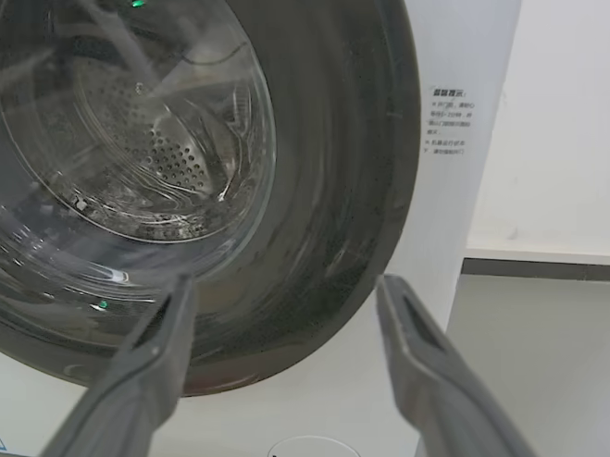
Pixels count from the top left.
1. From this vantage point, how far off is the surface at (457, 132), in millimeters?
341 mm
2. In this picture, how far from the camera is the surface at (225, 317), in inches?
15.9 in
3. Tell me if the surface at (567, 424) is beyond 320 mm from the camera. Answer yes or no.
Yes
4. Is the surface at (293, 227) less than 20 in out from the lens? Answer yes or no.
Yes
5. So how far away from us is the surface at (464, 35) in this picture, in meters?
0.314 m
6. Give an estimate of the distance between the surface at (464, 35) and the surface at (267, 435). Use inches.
17.8 in
